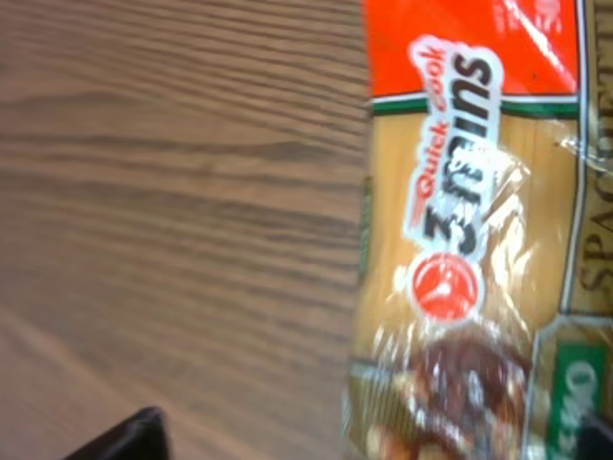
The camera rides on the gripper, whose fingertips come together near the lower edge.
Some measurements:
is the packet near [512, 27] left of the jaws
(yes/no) no
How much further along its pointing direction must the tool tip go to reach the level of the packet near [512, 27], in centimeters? Something like 6.5 cm.
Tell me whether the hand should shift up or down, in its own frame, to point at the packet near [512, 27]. Move the gripper up.
